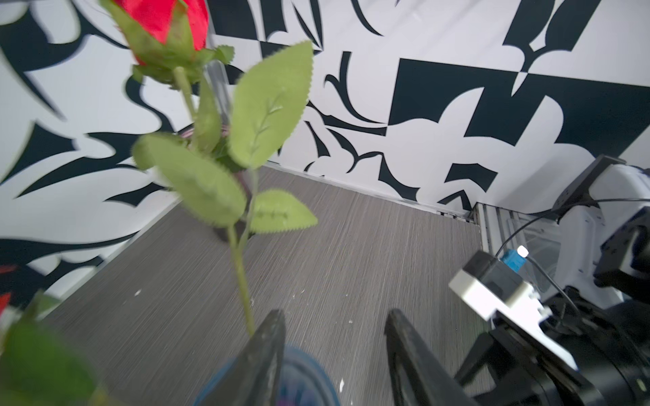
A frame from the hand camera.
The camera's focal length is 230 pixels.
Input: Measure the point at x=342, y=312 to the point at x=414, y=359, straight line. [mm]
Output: Approximately 361 millimeters
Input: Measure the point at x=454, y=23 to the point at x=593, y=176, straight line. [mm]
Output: Approximately 335 millimeters
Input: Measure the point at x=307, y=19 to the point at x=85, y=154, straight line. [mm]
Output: Approximately 488 millimeters
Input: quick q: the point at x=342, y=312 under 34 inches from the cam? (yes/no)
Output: Yes
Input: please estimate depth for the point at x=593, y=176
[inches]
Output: Approximately 14.8 inches
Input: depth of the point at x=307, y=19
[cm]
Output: Approximately 46.7 centimeters
